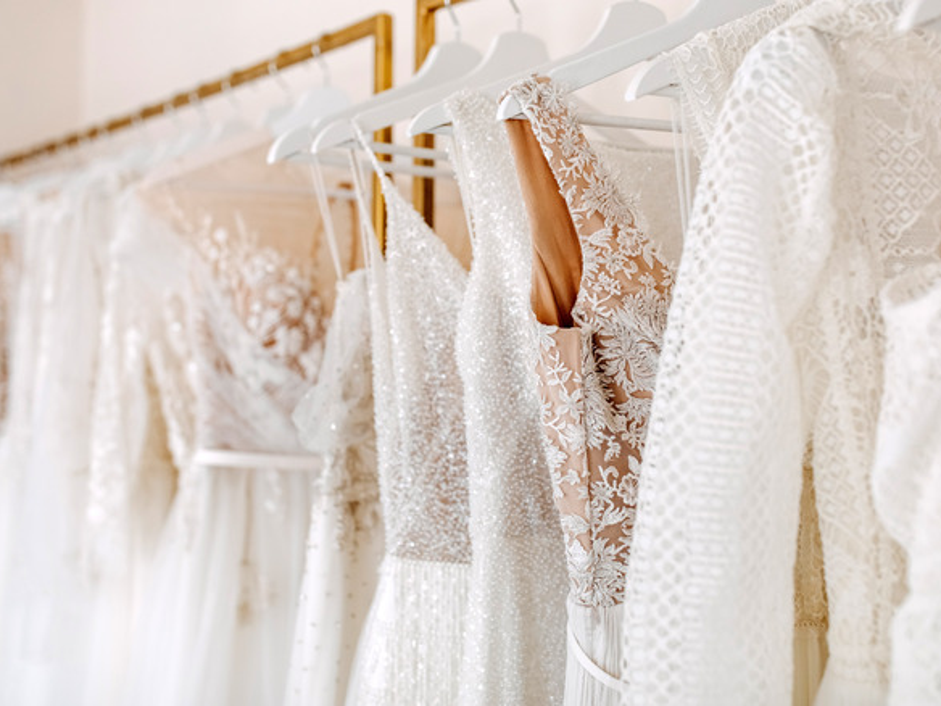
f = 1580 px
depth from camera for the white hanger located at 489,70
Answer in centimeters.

172.8

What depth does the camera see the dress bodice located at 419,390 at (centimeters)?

157.9

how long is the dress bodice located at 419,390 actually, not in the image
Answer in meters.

0.374

